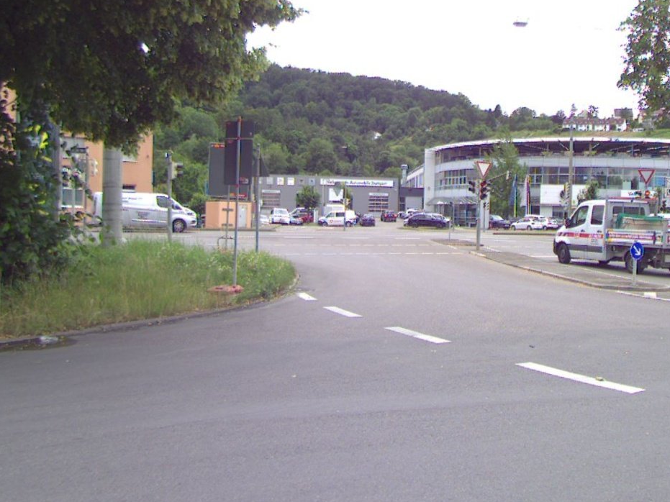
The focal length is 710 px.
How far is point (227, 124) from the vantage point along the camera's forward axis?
14.4m

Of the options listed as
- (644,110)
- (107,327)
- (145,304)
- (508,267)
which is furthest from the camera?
(644,110)

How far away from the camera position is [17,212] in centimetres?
1094

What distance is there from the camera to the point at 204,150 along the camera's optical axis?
2214cm

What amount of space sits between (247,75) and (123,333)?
6.65 meters

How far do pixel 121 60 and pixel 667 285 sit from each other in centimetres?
1257

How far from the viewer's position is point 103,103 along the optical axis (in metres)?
13.7

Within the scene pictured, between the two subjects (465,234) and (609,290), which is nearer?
(609,290)

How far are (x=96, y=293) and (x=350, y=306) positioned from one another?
404 centimetres

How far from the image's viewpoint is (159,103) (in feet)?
44.0

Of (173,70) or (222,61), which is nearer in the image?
(222,61)

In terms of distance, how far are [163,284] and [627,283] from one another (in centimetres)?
1062

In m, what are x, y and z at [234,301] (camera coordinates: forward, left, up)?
(13.01, 1.82, -0.87)

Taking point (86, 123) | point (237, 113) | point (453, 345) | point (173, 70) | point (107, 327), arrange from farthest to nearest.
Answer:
point (86, 123) → point (237, 113) → point (173, 70) → point (107, 327) → point (453, 345)

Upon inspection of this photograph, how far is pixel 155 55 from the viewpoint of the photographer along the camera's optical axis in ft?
44.2

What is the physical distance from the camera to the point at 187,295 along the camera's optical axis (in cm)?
1230

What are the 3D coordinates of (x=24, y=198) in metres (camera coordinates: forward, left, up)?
(11.30, 4.83, 0.80)

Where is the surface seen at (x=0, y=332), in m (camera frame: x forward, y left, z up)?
(9.25, 4.22, -0.99)

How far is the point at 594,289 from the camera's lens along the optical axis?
48.8 ft

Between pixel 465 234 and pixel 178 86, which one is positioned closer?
pixel 178 86

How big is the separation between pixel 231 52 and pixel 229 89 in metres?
1.86

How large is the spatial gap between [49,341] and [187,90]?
5.48 metres

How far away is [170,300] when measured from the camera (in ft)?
38.5
